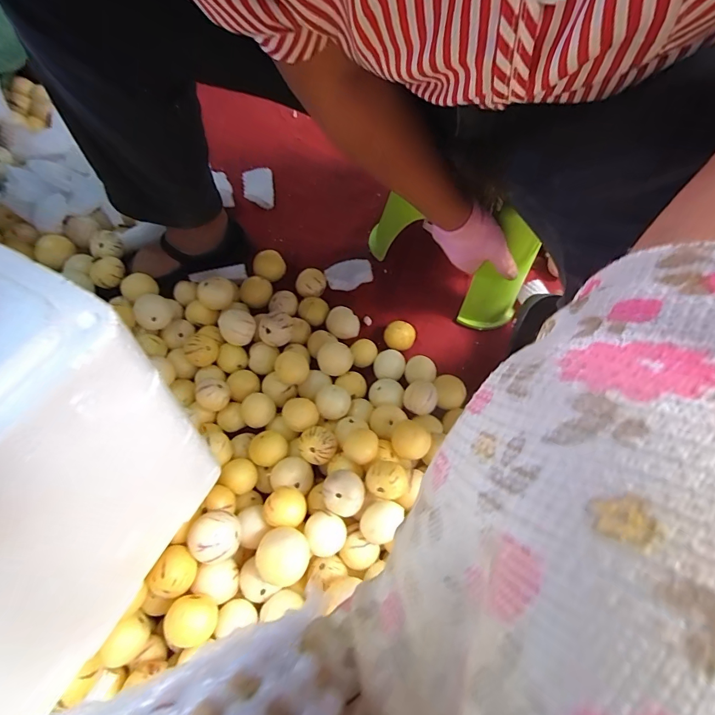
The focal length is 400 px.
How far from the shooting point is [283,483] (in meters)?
0.481

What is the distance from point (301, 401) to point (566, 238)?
36.4 cm

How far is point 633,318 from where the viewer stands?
0.203ft

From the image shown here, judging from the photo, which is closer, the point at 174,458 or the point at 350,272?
the point at 174,458

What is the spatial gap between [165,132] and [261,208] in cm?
28.9

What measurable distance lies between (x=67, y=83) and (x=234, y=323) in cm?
29.7

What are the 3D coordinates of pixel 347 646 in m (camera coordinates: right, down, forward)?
(-0.002, 0.065, 0.090)

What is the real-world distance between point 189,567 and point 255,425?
0.182m

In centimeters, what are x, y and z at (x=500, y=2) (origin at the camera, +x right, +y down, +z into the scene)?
(5.7, -14.3, 15.9)

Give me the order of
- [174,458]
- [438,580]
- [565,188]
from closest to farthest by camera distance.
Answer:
[438,580], [565,188], [174,458]

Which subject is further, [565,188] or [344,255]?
[344,255]

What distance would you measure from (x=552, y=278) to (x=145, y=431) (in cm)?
66.9

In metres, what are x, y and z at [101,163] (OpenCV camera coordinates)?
(-0.314, -0.238, 0.487)

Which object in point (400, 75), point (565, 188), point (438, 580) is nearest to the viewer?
point (438, 580)

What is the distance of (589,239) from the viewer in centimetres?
26.8

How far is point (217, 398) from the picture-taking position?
1.748 feet

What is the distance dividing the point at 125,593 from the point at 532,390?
1.361 feet

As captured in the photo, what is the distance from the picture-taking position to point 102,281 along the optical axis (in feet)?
1.931

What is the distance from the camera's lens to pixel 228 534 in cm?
41.9

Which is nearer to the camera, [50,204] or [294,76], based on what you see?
[294,76]

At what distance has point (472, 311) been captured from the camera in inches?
25.18

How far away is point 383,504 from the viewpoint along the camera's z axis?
1.476 feet

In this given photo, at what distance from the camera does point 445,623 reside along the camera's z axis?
65 millimetres
